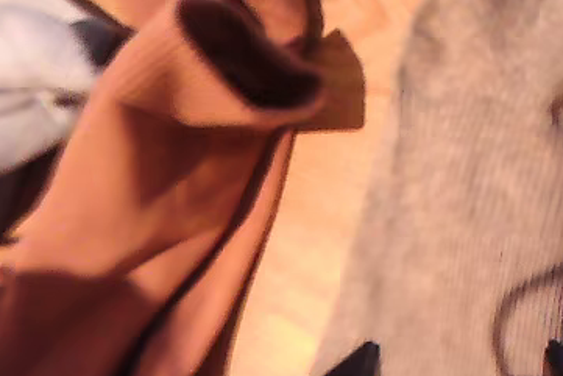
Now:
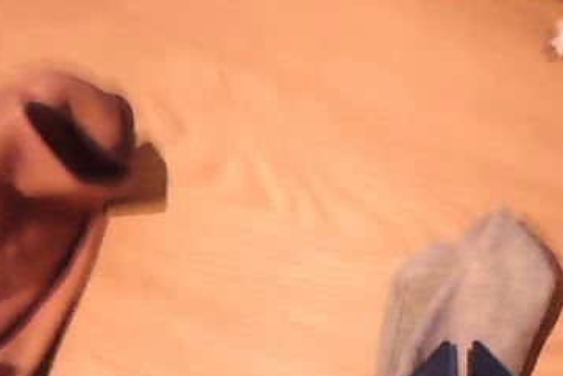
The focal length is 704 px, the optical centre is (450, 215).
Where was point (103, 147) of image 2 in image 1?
[284, 49]
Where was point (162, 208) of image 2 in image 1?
[358, 123]
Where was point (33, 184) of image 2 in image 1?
[197, 112]
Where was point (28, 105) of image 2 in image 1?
[184, 1]
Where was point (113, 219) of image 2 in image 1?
[299, 139]
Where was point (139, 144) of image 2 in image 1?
[327, 32]
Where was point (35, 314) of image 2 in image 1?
[216, 259]
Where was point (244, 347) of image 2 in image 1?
[468, 329]
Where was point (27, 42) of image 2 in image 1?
out of view
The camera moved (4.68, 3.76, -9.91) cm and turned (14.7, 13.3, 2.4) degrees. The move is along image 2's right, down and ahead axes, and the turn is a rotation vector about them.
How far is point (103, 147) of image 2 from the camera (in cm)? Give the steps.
Same point in image 1: (284, 49)
Lens distortion: small
Corrected for the turn = (284, 49) rotated by (-14.7, -13.3, -2.4) degrees = (101, 238)
Parallax in y = 238 − 147 = 91 px
Pixels from centre = 238 − 215 = 23 px
Depth = (focal length × move down − pixels from centre × move ahead) / parallax = (704 × 3.76 − 23 × (-9.91)) / 91 = (2647.04 − (-227.93)) / 91 = 2874.97 / 91 = 31.6 cm
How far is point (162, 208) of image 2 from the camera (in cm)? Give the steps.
Same point in image 1: (358, 123)
Lens distortion: small
Corrected for the turn = (358, 123) rotated by (-14.7, -13.3, -2.4) degrees = (182, 313)
Parallax in y = 313 − 208 = 105 px
Pixels from centre = 313 − 215 = 98 px
Depth = (focal length × move down − pixels from centre × move ahead) / parallax = (704 × 3.76 − 98 × (-9.91)) / 105 = (2647.04 − (-971.18)) / 105 = 3618.22 / 105 = 34.5 cm
